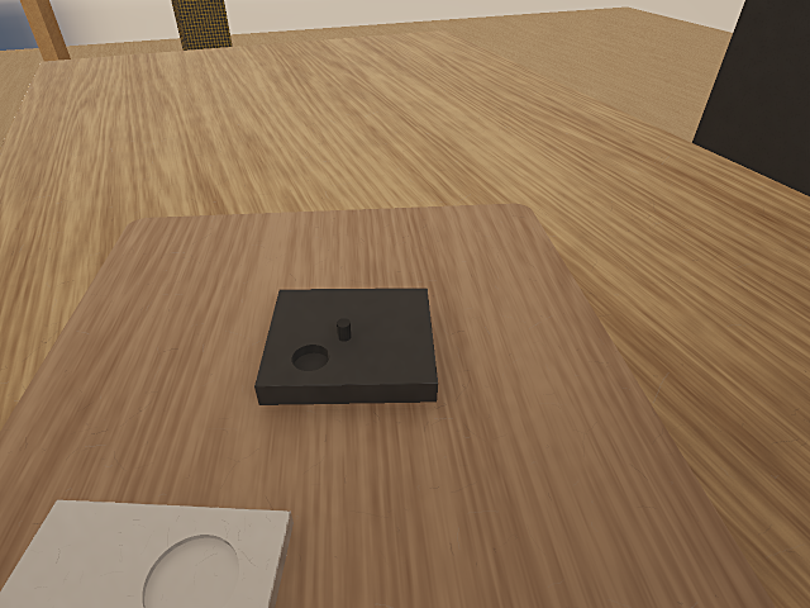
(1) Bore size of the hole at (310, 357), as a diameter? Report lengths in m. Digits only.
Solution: 0.023
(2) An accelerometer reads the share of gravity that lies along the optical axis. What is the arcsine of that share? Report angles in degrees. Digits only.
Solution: 39
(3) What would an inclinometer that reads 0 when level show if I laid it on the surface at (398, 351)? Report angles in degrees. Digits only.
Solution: 0
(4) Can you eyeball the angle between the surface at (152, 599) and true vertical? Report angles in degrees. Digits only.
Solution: 90
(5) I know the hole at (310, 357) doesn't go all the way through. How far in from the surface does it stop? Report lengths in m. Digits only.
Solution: 0.008
